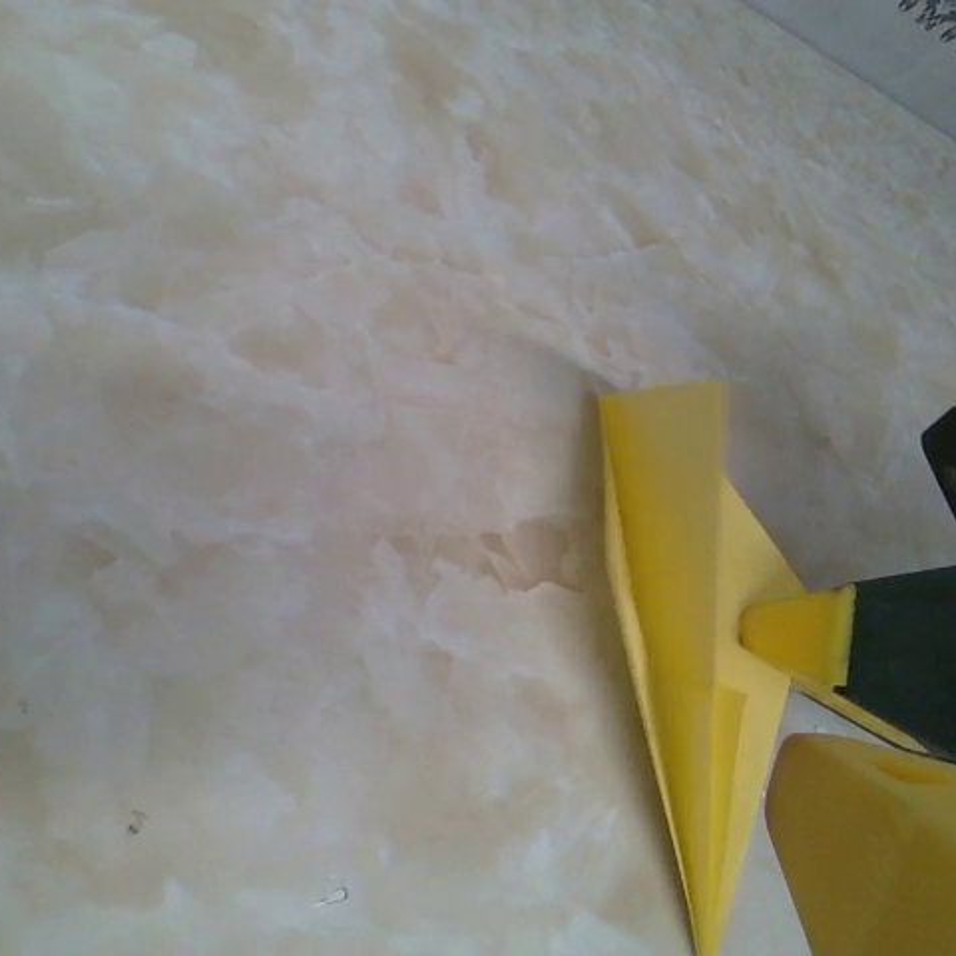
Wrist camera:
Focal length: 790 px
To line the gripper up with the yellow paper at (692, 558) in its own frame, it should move 10.4 cm to the right and 6.3 cm down.
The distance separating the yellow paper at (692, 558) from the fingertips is 19.6 cm.
